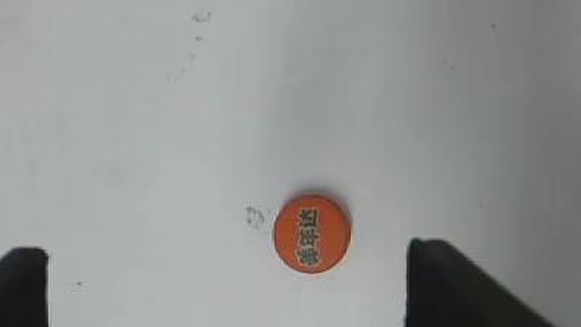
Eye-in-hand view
To fit around the orange cap, the fingers should spread 3cm.
